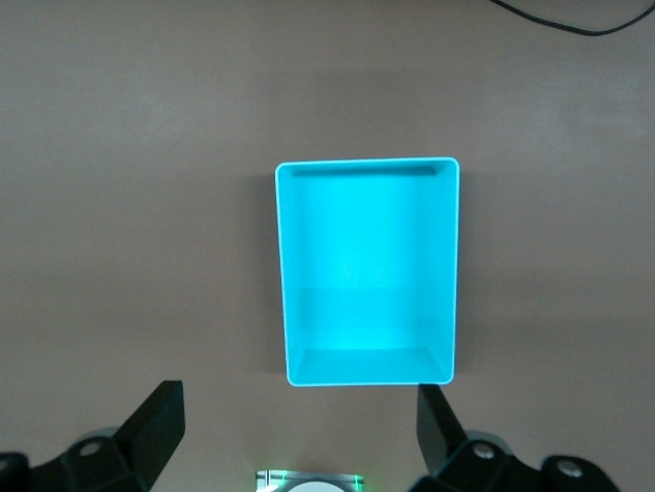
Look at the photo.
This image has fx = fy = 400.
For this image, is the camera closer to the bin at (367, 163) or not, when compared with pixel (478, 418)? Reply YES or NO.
YES

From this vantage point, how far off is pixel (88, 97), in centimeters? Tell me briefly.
Seen from the camera, pixel (88, 97) lies at a depth of 61.1 cm.

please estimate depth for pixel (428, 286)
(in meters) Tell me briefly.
The range from the camera to pixel (428, 286) is 0.641 m.

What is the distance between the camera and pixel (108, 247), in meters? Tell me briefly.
Along the camera's viewing axis, pixel (108, 247) is 0.651 m out.

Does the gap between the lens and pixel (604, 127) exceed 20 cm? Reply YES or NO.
YES

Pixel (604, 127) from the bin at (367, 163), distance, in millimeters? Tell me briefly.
A string stretched from pixel (604, 127) to the bin at (367, 163) would measure 373 mm.

